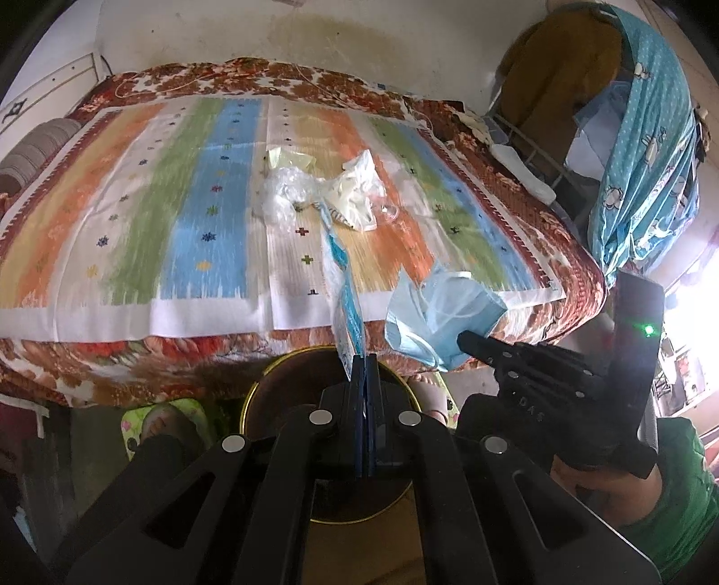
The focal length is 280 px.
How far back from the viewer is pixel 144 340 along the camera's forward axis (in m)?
0.255

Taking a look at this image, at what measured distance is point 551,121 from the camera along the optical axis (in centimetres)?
84.5

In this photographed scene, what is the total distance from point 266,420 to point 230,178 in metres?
0.414

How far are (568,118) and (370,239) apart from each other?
114.6cm

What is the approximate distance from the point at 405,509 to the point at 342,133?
871mm

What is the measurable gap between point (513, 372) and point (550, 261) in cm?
66.7

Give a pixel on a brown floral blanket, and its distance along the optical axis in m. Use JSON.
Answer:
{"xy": [562, 234], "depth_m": 0.756}

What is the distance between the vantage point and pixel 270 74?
0.838 m

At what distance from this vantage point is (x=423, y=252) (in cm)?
48.7

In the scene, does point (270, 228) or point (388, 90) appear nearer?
point (270, 228)

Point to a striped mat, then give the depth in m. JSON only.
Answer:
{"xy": [135, 225], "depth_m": 0.309}

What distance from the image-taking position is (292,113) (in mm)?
690

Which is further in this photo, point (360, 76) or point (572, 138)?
point (360, 76)

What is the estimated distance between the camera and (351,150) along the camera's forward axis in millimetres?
618

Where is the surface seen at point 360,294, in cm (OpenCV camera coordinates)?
(-0.4, -0.5, 37.3)

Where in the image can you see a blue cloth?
(643, 157)

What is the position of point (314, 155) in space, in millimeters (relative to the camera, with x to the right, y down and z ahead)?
(-110, -317, 555)

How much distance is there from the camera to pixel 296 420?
0.250ft

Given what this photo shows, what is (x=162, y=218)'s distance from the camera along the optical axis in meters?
0.334

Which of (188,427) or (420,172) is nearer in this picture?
(188,427)
